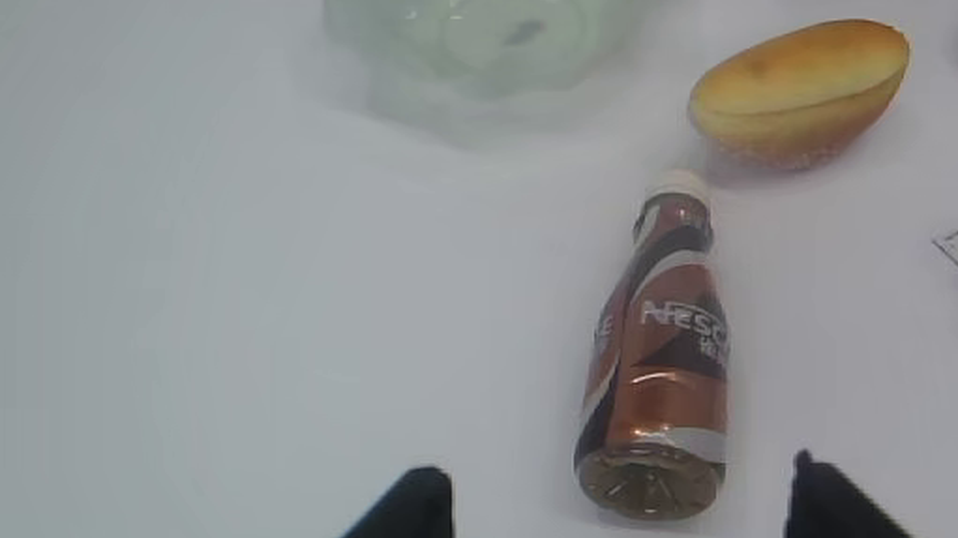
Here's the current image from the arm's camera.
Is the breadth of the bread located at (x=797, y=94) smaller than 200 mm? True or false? true
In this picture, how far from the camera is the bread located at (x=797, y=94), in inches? Its depth is about 17.5 in.
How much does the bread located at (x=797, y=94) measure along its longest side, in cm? It's 10.7 cm long.
